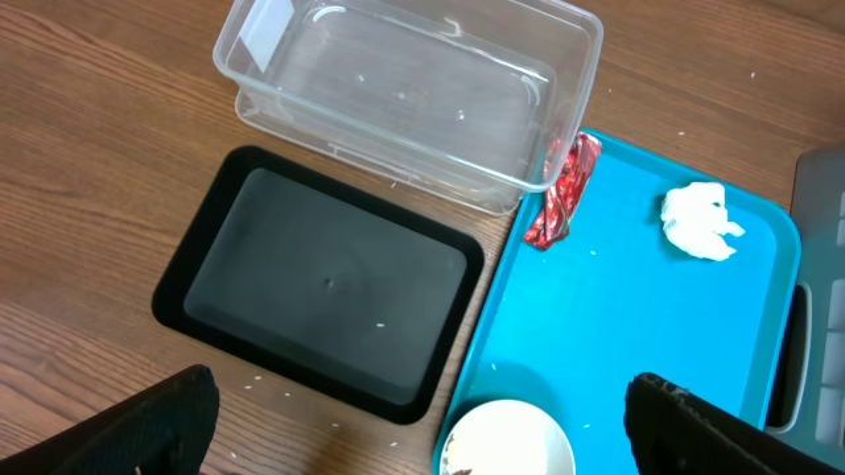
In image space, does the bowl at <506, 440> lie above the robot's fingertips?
no
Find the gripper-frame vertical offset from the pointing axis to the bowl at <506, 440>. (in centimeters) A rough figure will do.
down by 28 cm
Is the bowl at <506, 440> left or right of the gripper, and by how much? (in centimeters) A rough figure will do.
right by 8 cm
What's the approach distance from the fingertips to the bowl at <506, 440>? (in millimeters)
about 209 mm
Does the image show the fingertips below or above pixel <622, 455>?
above
